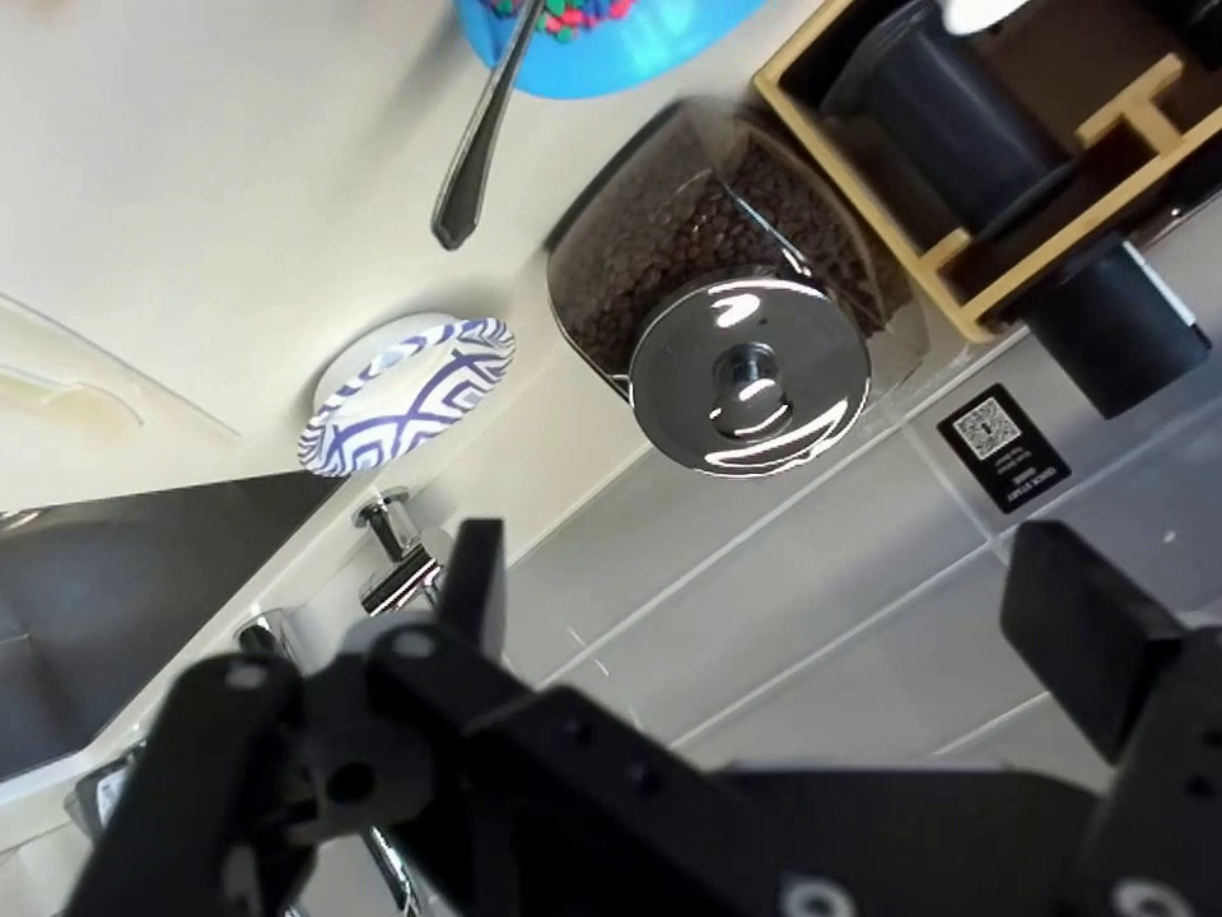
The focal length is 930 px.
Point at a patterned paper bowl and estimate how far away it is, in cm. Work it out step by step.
Pixel: (420, 371)
Endpoints: (299, 444), (506, 326)
Apparent size = √((506 - 299)² + (444 - 326)²) = 238 px
Real size ≈ 14.0 cm
Distance = focal length · real size / apparent size = 930 · 14.0 / 238 = 54.7 cm
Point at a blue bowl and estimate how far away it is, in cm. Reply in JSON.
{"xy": [629, 49], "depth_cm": 35.2}
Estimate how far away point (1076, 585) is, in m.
0.139
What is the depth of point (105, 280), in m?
0.364
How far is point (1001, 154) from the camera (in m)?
0.514
